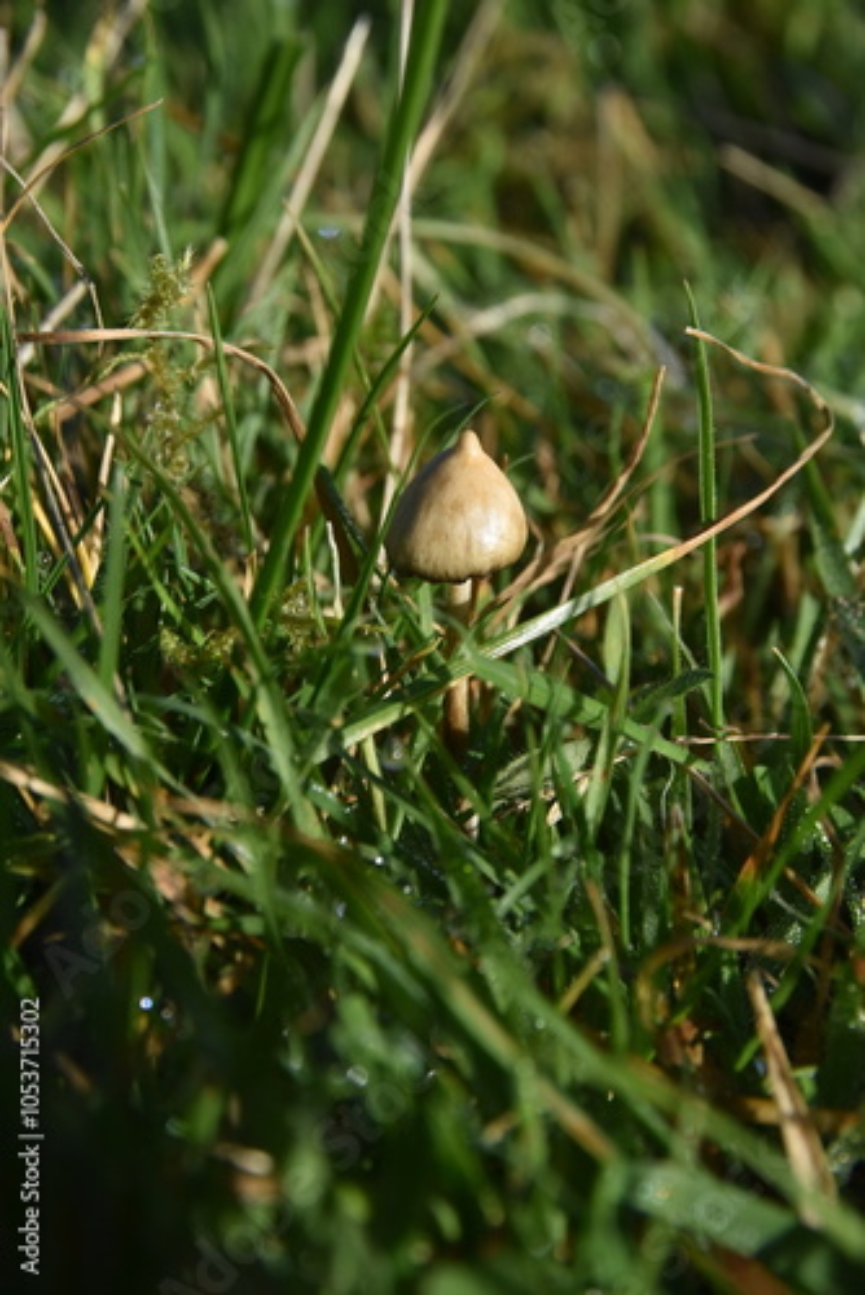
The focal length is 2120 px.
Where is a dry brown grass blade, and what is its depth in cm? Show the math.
Location: (685, 545)
Opposite edges: (493, 656), (819, 394)
Size in the image = sqrt((819 - 493)^2 + (656 - 394)^2) = 418 px
Physical size: about 3.6 cm
Distance = focal length * physical size / size in the image = 2120 * 3.6 / 418 = 18.3 cm
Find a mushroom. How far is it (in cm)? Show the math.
Location: (457, 540)
Opposite edges: (451, 749), (462, 433)
Size in the image = sqrt((462 - 451)^2 + (749 - 433)^2) = 316 px
Physical size: about 2.7 cm
Distance = focal length * physical size / size in the image = 2120 * 2.7 / 316 = 18.1 cm
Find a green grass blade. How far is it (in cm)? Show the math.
Location: (112, 584)
Opposite edges: (107, 687), (120, 472)
Size in the image = sqrt((120 - 107)^2 + (687 - 472)^2) = 215 px
Physical size: about 1.7 cm
Distance = focal length * physical size / size in the image = 2120 * 1.7 / 215 = 16.8 cm
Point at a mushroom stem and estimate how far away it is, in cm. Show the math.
Location: (462, 685)
Opposite edges: (457, 757), (462, 581)
Size in the image = sqrt((462 - 457)^2 + (757 - 581)^2) = 176 px
Physical size: about 1.6 cm
Distance = focal length * physical size / size in the image = 2120 * 1.6 / 176 = 19.3 cm
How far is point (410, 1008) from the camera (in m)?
0.15
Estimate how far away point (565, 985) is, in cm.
16.7
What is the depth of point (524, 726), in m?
0.19
